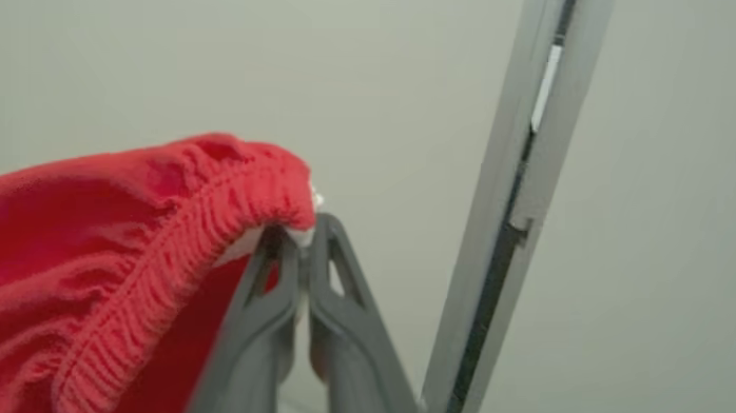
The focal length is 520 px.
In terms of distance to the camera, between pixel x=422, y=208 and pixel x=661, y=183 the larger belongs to pixel x=422, y=208.
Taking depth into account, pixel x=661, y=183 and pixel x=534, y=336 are 8.3 in apart.
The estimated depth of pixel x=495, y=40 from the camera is 21.5 in.
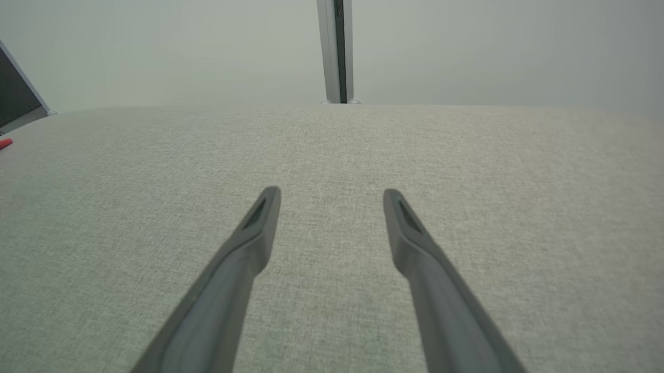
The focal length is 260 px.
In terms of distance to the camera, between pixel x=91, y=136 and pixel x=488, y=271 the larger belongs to pixel x=91, y=136.
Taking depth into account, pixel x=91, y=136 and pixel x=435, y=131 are 18.2 in apart.
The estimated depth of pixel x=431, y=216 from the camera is 7.4 in.
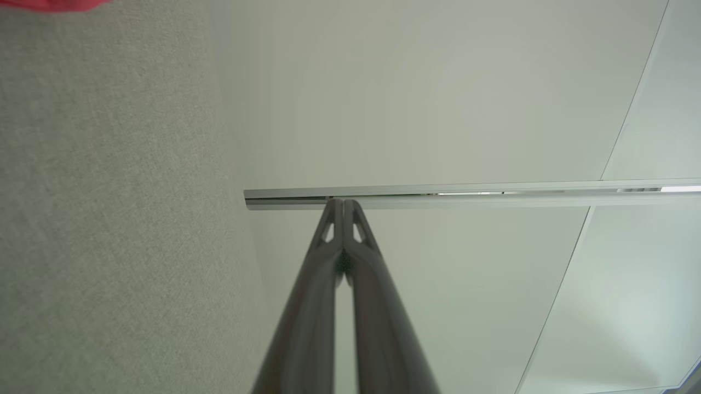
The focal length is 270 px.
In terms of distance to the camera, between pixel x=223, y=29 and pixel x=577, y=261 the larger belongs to pixel x=577, y=261.
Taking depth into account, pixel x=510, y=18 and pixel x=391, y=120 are 12.7 in apart.
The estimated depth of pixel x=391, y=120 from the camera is 25.6 in.
